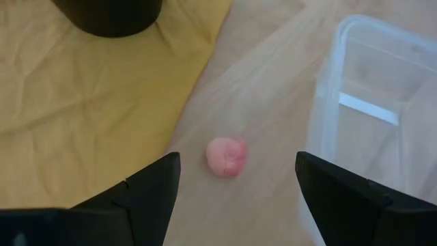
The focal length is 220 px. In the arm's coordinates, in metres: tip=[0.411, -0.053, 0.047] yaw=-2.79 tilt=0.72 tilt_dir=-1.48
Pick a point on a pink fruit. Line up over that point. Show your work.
Pink fruit: pixel (227, 156)
Where the gripper would land: (220, 175)
Offset right in the image ≈ 0.003 m
Offset up in the image ≈ 0.012 m
Image right, in the arm's axes = (cos(yaw), sin(yaw)) = (cos(-2.79), sin(-2.79)) = (-0.939, -0.344)
Image up, in the arm's axes = (-sin(yaw), cos(yaw)) = (0.344, -0.939)
Move = offset right × image right + offset up × image up = 0.003 × (-0.939, -0.344) + 0.012 × (0.344, -0.939) = (0.001, -0.012) m
New position = tip + move = (0.411, -0.053) + (0.001, -0.012) = (0.412, -0.065) m
Distance to move = √(0.001² + (-0.012)²) = 0.012 m
Lined up before the move (within 0.02 m)? 0.012 < 0.02, so yes
